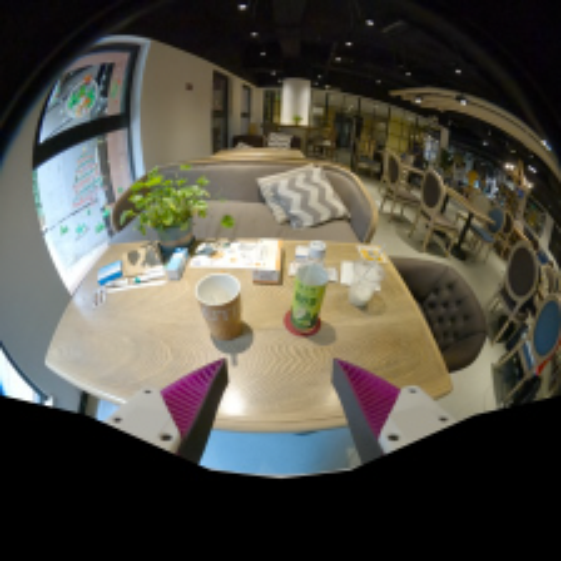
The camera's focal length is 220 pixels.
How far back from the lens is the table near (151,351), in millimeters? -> 419
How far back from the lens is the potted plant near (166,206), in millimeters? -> 573
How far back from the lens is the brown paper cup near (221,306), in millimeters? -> 385
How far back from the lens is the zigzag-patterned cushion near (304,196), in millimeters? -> 1318
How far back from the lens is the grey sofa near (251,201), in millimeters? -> 1589
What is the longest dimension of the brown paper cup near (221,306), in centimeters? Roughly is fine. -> 14
